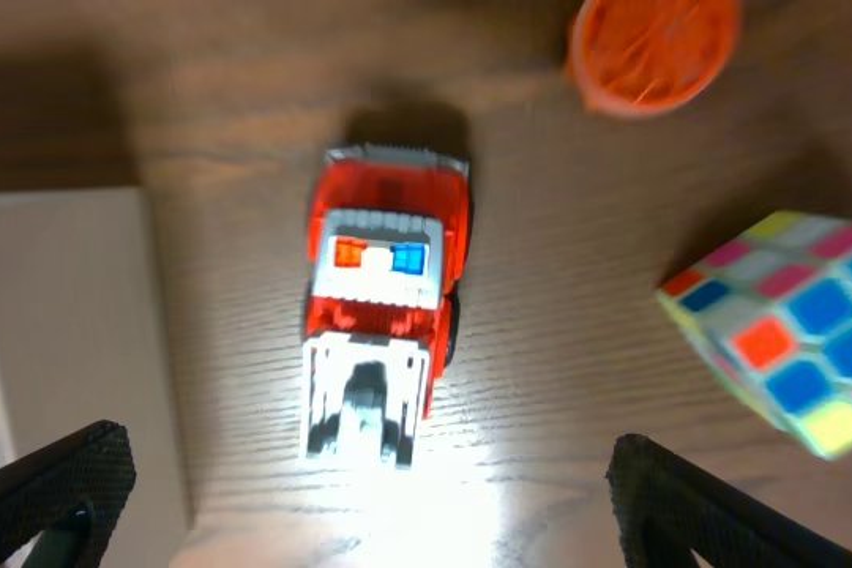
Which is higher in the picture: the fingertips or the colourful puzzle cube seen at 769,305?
In the picture, the colourful puzzle cube seen at 769,305 appears higher than the fingertips.

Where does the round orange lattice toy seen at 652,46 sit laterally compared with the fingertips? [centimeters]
Roughly 9.8 centimeters right for the round orange lattice toy seen at 652,46.

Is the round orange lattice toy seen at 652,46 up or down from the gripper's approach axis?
In gripper coordinates, pointing straight at the round orange lattice toy seen at 652,46 requires the gripper to move up.

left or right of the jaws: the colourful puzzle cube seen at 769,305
Right, as far as I can tell.

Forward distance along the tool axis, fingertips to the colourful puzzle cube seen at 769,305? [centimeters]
Close to 7.3 centimeters.

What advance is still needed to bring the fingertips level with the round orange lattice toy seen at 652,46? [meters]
0.121 meters.

